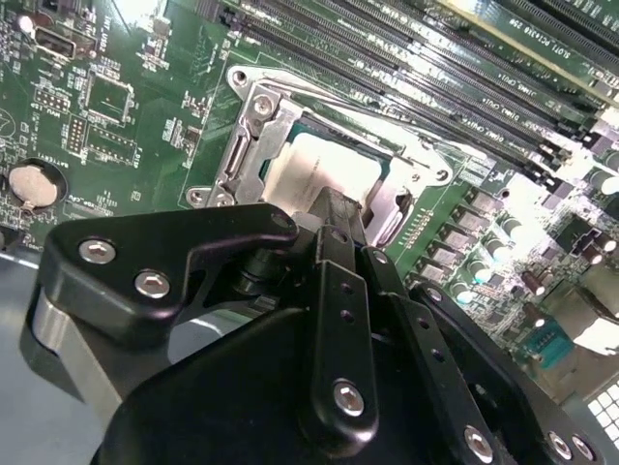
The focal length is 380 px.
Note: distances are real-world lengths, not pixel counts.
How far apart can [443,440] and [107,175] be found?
165 millimetres

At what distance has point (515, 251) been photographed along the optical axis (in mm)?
189

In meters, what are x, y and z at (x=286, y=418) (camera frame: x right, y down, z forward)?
(-0.004, 0.032, 0.064)

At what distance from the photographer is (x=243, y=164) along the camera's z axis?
0.529 feet

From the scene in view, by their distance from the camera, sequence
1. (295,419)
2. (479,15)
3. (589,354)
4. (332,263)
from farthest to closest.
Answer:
(589,354) > (479,15) > (332,263) > (295,419)

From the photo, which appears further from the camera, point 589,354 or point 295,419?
point 589,354

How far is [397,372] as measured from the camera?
8.7 centimetres

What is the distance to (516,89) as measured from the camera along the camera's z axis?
0.149m

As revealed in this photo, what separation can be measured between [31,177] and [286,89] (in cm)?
11.7

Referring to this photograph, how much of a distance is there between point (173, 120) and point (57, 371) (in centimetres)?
11.0

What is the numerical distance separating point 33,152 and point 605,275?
0.890 ft

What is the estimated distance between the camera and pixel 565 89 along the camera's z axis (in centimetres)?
15.0

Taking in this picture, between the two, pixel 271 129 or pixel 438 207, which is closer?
pixel 271 129

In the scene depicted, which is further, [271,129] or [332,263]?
[271,129]

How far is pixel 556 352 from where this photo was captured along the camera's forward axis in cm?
20.9

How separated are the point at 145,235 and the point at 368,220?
108 mm

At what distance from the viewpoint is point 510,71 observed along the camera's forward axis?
147 millimetres

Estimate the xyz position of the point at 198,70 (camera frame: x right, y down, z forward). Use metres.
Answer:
(-0.043, -0.062, 0.149)

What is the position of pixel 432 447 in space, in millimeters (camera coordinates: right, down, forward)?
(23, 39, 69)

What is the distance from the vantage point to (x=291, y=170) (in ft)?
0.526

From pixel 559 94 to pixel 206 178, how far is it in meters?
0.149

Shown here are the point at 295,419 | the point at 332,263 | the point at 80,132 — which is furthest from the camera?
the point at 80,132

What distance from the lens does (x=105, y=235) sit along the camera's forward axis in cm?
7.7
